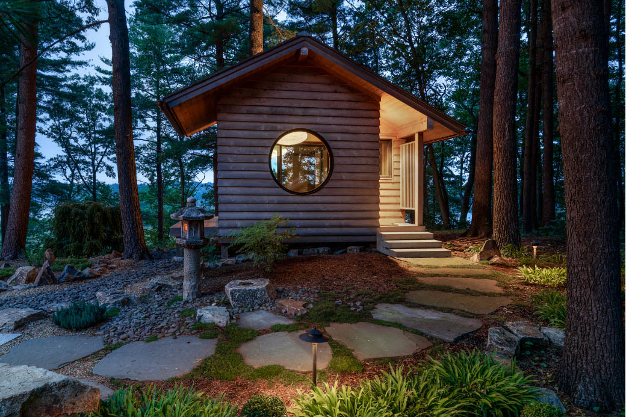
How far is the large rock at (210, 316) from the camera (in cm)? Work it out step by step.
Edges: (196, 315), (229, 317)
True span: about 37.3 cm
Span in pixels = sqrt((229 - 196)^2 + (317 - 315)^2) = 33 px
Focal length: about 350 px
Depth = focal length * true span / span in pixels = 350 * 37.3 / 33 = 395.6 cm
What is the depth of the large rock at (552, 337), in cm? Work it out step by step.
Edges: (541, 331), (564, 331)
True span: about 21.8 cm
Span in pixels = 564 - 541 = 23 px
Depth = focal length * true span / span in pixels = 350 * 21.8 / 23 = 331.7 cm
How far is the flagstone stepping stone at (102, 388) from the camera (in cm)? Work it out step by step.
Edges: (79, 378), (104, 399)
True span: about 23.2 cm
Span in pixels = sqrt((104 - 79)^2 + (399 - 378)^2) = 33 px
Depth = focal length * true span / span in pixels = 350 * 23.2 / 33 = 246.1 cm
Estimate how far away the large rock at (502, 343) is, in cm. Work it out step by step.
Edges: (487, 335), (519, 344)
True span: about 29.2 cm
Span in pixels = sqrt((519 - 487)^2 + (344 - 335)^2) = 33 px
Depth = focal length * true span / span in pixels = 350 * 29.2 / 33 = 309.7 cm
